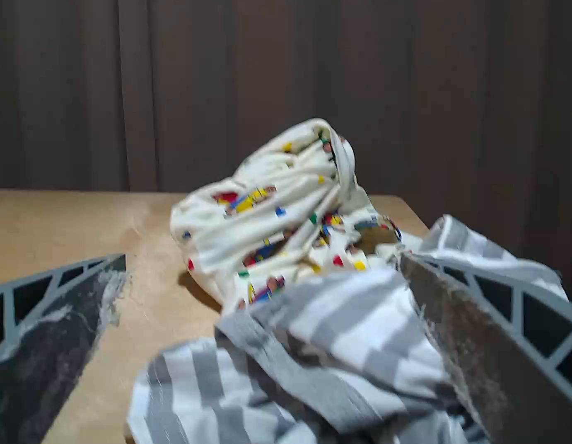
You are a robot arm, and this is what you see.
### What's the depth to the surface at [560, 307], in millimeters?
74 millimeters

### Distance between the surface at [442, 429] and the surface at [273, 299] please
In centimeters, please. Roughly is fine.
11 centimeters

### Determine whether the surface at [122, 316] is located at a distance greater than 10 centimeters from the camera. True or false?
true

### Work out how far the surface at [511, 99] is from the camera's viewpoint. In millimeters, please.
1029 millimeters

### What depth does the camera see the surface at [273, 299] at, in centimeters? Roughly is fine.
24 centimeters

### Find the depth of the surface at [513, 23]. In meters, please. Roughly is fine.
0.95 meters

